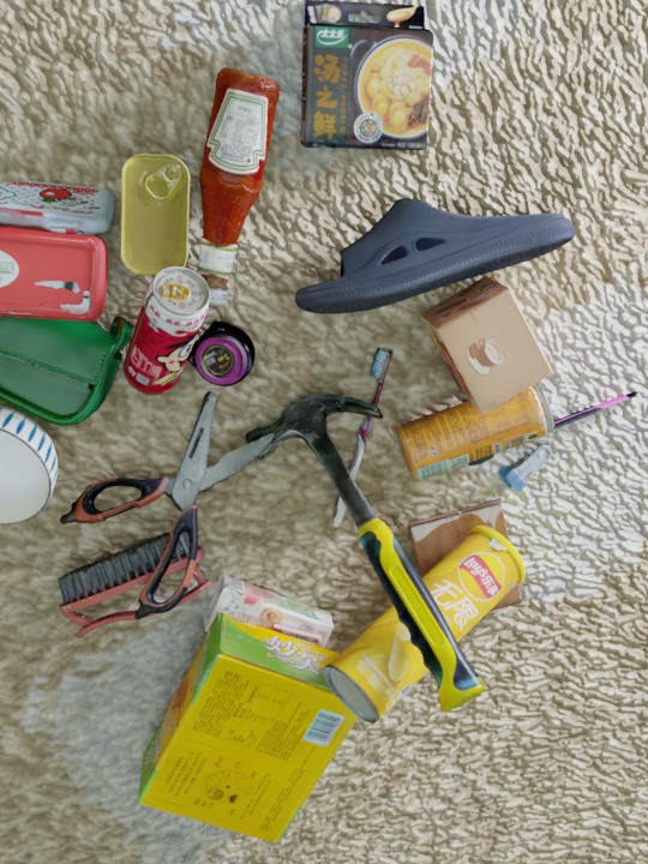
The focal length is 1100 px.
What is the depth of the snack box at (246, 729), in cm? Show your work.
Opposite edges: (300, 639), (204, 823)
Real size across the line of sight ≈ 20.6 cm
Size in the image = √((300 - 204)² + (823 - 639)²) = 208 px
Depth = focal length · real size / size in the image = 1100 · 20.6 / 208 = 108.9 cm
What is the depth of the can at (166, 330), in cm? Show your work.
Opposite edges: (191, 269), (141, 392)
Real size across the line of sight ≈ 11.7 cm
Size in the image = √((191 - 141)² + (392 - 269)²) = 133 px
Depth = focal length · real size / size in the image = 1100 · 11.7 / 133 = 96.8 cm
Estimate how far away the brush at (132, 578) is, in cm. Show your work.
Opposite edges: (63, 614), (200, 568)
Real size across the line of sight ≈ 14.0 cm
Size in the image = √((200 - 63)² + (614 - 568)²) = 145 px
Depth = focal length · real size / size in the image = 1100 · 14.0 / 145 = 106.2 cm
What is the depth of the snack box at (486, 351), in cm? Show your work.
Opposite edges: (459, 291), (515, 396)
Real size across the line of sight ≈ 11.2 cm
Size in the image = √((515 - 459)² + (396 - 291)²) = 119 px
Depth = focal length · real size / size in the image = 1100 · 11.2 / 119 = 103.5 cm
